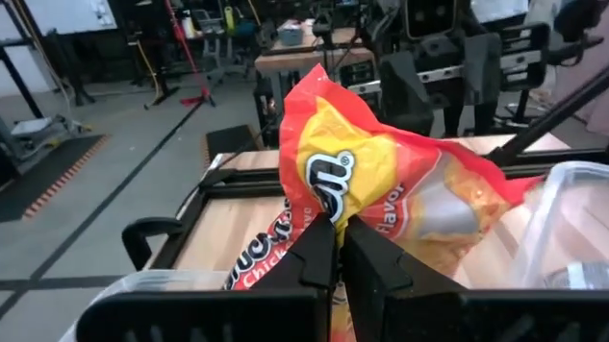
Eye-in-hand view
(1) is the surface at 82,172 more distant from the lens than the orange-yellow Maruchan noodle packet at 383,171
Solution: yes
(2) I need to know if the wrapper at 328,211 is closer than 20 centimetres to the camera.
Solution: yes
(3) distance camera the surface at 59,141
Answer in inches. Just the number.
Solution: 131.3
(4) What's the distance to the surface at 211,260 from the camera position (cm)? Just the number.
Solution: 45.4
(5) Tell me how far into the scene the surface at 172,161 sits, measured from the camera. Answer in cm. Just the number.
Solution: 266.9
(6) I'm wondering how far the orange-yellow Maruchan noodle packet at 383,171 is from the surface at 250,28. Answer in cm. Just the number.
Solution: 480.6
